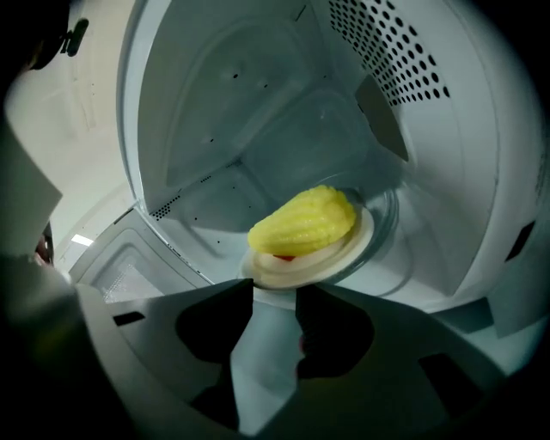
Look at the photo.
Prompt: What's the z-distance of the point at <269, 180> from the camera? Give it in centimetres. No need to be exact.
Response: 33 cm

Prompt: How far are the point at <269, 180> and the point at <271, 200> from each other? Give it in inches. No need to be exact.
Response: 2 in

